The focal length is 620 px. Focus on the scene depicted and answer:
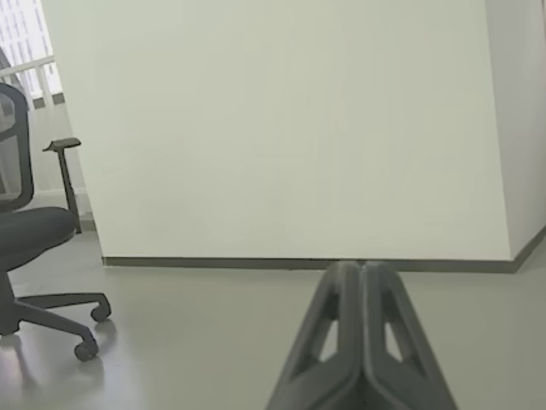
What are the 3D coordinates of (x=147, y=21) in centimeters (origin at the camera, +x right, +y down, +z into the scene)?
(-47.0, -68.5, 239.8)

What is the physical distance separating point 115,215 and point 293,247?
92.3 centimetres

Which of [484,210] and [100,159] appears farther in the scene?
[100,159]

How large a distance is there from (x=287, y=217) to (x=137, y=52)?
88.3cm

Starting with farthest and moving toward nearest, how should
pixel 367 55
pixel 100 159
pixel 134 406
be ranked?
pixel 100 159 > pixel 367 55 > pixel 134 406

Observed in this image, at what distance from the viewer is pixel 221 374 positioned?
1.622 meters

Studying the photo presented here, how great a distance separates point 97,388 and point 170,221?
0.994m

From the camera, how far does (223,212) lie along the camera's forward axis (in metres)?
2.398

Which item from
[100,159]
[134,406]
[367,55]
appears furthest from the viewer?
[100,159]

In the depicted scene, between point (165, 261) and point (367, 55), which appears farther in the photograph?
point (165, 261)

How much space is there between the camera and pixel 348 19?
191.1cm

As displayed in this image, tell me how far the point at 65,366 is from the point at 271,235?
823 mm

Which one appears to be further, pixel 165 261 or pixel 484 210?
pixel 165 261

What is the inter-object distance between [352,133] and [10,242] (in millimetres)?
1065

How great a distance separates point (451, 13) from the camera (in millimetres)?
1728

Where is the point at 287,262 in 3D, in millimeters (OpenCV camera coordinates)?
(52, 219, 2323)

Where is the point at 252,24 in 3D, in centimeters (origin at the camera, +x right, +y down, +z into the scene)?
(-6.9, -60.8, 212.0)

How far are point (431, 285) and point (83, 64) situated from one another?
5.583 feet

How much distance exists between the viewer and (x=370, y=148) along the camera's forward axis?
1.978 metres

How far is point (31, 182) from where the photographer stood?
2150 mm

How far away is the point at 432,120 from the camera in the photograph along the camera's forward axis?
183.5 cm

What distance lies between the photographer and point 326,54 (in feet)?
6.521

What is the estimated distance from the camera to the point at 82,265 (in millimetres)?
3144
